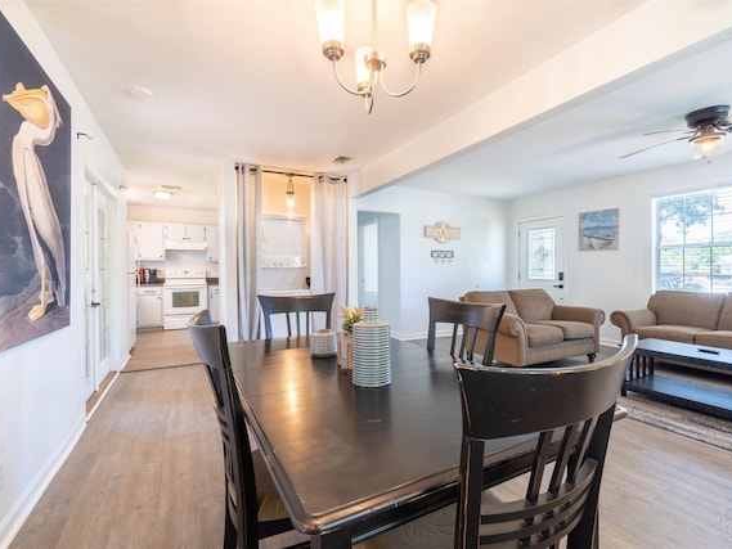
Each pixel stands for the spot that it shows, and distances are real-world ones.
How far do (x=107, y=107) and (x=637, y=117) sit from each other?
180 inches

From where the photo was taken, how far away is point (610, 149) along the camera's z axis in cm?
398

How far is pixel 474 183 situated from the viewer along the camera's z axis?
556 cm

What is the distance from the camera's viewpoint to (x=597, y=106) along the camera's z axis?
2856 millimetres

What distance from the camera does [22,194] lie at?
1.72m

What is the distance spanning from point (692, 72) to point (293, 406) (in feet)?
10.9

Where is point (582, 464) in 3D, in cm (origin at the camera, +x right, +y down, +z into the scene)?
(52, 46, 82)

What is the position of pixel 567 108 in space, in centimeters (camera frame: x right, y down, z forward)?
(129, -106, 217)

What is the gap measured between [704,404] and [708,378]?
4.31 feet

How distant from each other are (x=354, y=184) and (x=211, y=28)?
3021 mm

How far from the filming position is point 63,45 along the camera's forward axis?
2144mm

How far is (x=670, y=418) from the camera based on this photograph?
267 centimetres

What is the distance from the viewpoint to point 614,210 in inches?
207

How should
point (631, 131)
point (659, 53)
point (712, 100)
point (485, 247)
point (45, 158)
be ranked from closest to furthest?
1. point (659, 53)
2. point (45, 158)
3. point (712, 100)
4. point (631, 131)
5. point (485, 247)

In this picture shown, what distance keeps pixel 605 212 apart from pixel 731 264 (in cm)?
166

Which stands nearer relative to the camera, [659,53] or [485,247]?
[659,53]

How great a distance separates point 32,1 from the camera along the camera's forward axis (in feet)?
5.91

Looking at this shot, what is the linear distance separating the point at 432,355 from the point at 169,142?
358 cm

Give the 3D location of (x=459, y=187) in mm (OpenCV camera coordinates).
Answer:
(1599, -1482, 5839)

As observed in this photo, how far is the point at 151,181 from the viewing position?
5.39 m

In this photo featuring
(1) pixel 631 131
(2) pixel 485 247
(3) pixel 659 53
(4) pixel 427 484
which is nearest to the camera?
(4) pixel 427 484

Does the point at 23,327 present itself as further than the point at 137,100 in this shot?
No

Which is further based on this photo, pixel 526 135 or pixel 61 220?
pixel 526 135
